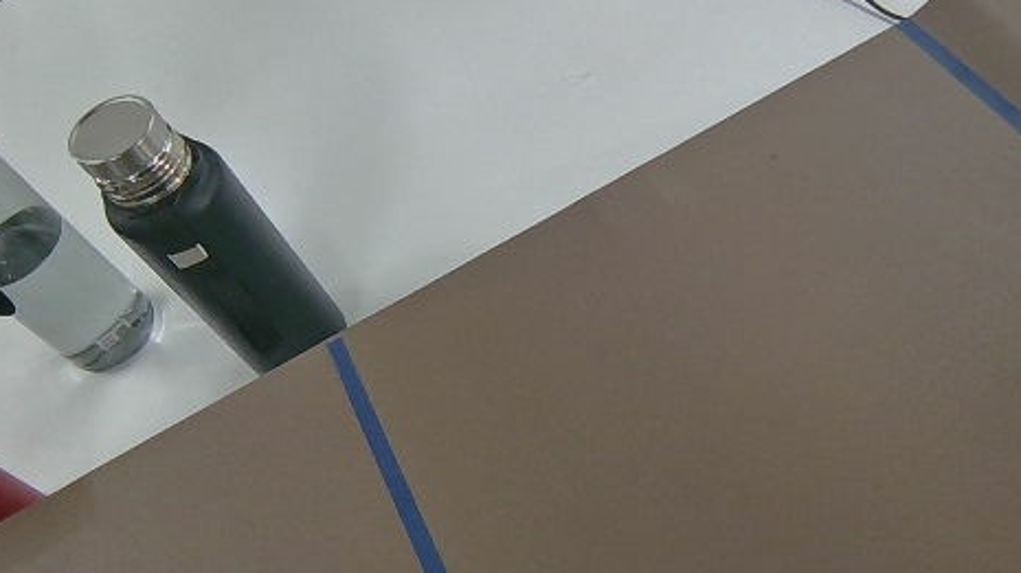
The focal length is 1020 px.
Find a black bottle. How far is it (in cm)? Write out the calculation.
Position in the image: (174, 203)
Endpoints: (156, 269), (247, 193)
Size in the image = sqrt((247 - 156)**2 + (269 - 193)**2) = 119 px
Physical size ~ 6.6 cm
Distance = focal length * physical size / size in the image = 1020 * 6.6 / 119 = 56.6 cm
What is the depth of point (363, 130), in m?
0.833
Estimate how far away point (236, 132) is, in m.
0.858
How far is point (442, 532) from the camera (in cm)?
51.4
